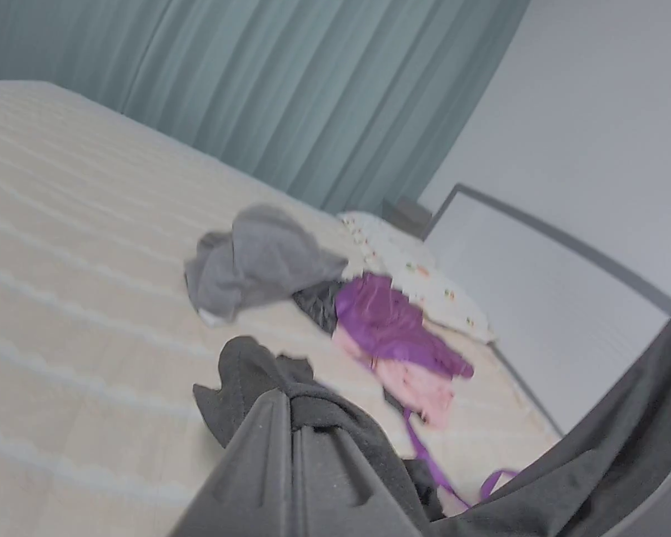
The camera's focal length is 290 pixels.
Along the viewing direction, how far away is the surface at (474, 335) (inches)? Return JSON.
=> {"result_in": 34.7}
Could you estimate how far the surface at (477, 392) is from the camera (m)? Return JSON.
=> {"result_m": 0.607}
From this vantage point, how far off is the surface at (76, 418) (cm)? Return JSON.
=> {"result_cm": 15.5}
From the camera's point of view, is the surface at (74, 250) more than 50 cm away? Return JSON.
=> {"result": false}
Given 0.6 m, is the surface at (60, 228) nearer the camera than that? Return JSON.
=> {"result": true}
